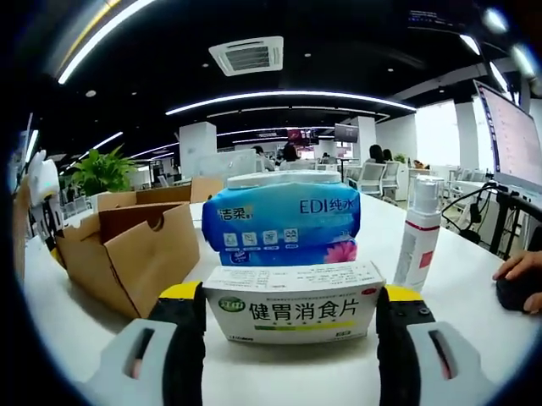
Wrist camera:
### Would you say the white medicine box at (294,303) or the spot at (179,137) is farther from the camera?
spot at (179,137)

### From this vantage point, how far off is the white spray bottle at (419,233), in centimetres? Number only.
11.3

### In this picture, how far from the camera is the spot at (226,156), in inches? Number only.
43.7

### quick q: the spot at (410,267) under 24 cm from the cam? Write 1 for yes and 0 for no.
1

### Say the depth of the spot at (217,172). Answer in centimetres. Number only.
110.2

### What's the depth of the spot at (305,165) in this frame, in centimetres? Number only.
262.0

